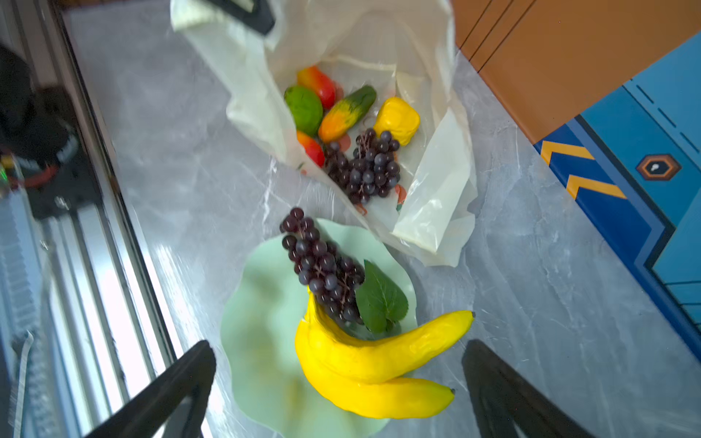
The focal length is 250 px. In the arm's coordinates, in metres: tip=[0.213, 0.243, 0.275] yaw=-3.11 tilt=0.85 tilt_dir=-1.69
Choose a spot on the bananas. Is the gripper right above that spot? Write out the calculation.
Bananas: pixel (379, 360)
Going straight down, the gripper lands at: (309, 326)
Gap right in the image ≈ 0.067 m
Gap up in the image ≈ -0.028 m
Image right, in the arm's axes = (cos(yaw), sin(yaw)) = (cos(-3.11), sin(-3.11)) = (-1.000, -0.032)
Image up, in the arm's axes = (-sin(yaw), cos(yaw)) = (0.032, -1.000)
Move = gap right × image right + gap up × image up = 0.067 × (-1.000, -0.032) + (-0.028) × (0.032, -1.000) = (-0.068, 0.026) m
Target = tip + move = (0.213, 0.243) + (-0.068, 0.026) = (0.145, 0.269) m
Distance to move = √((-0.068)² + 0.026²) = 0.073 m
Lined up (within 0.02 m)? 0.073 ≥ 0.02, so no
